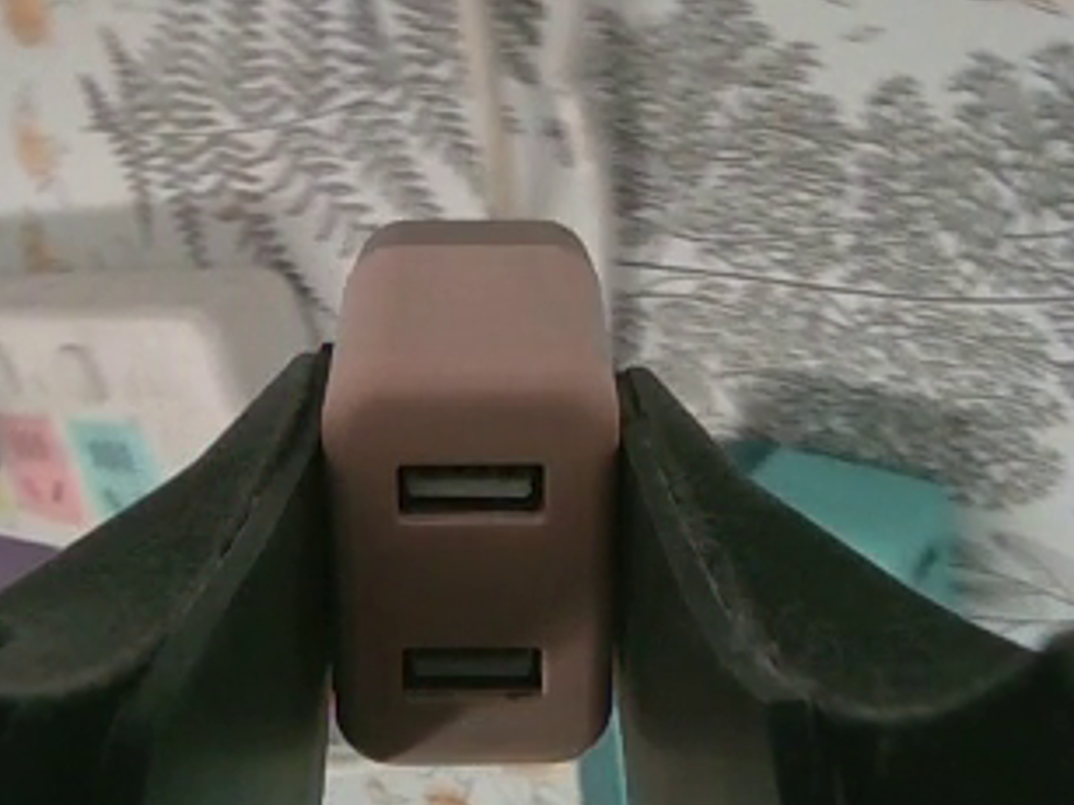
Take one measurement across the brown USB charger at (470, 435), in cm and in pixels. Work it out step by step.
Actual span: about 5.0 cm
Opposite edges: (470, 222), (470, 761)
Span in pixels = 761 - 222 = 539 px
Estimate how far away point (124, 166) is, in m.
0.366
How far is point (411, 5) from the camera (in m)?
0.285
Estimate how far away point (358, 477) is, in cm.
11.7
